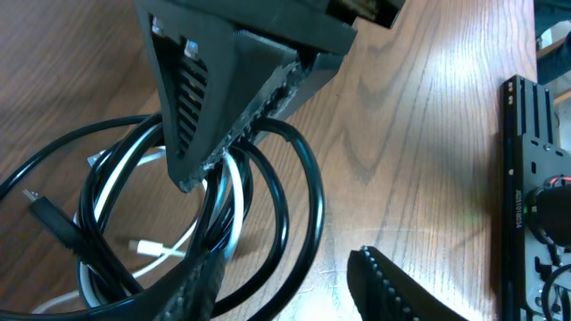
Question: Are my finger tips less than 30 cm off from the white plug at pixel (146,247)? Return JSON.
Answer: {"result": true}

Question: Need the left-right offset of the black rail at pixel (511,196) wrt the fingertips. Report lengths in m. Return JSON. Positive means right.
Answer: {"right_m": 0.255}

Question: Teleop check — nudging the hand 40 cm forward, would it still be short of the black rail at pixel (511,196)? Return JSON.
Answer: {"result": false}

